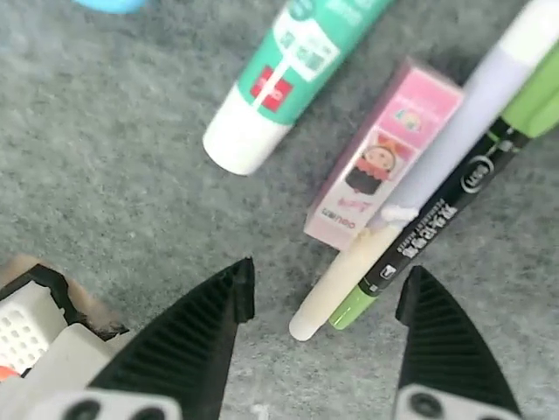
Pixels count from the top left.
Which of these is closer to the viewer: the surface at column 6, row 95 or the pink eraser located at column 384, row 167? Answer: pink eraser located at column 384, row 167
